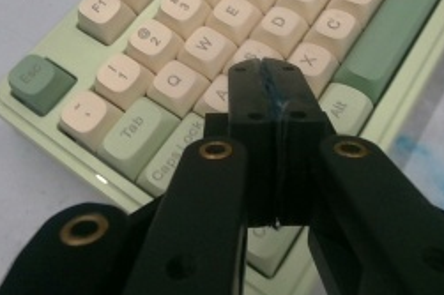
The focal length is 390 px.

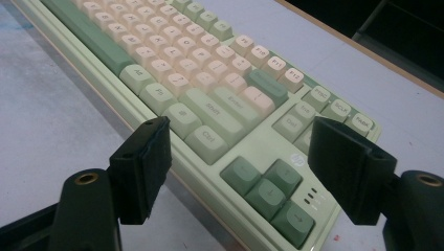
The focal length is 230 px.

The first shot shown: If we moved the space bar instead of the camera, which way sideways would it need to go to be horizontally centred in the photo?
Left
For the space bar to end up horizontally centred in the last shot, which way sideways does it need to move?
Right
